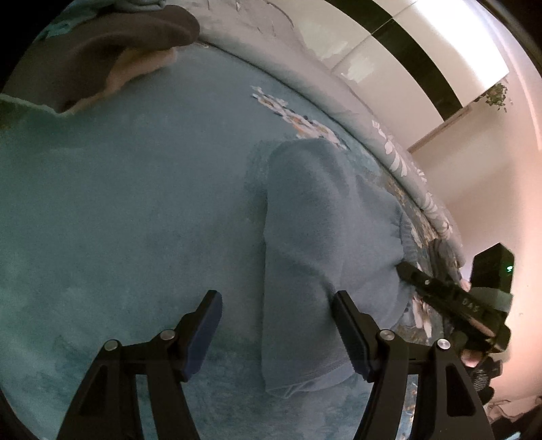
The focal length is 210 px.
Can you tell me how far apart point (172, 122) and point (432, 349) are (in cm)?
26.0

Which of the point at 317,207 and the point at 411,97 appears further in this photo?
the point at 411,97

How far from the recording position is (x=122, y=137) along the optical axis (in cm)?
12.7

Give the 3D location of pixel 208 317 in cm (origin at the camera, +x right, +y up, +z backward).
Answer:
(-3.1, -3.8, -9.0)

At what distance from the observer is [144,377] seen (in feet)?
0.252

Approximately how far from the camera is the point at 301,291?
0.118 meters

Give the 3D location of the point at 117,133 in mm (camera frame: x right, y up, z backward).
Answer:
(-134, 90, -124)

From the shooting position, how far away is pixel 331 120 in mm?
459

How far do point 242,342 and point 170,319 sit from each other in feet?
0.156

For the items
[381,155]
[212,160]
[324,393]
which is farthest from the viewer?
[381,155]

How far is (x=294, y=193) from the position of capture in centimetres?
14.4

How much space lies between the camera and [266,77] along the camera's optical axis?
15.29 inches

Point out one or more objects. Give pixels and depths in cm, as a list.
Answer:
- light blue fleece garment [318, 237]: 12.7 cm
- blue floral bedspread [118, 202]: 10.9 cm

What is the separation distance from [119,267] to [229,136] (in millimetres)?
177

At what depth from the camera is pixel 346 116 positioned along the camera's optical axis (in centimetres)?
46.0

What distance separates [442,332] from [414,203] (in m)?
0.451

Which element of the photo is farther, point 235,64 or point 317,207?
point 235,64

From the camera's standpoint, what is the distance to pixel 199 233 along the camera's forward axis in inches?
5.44
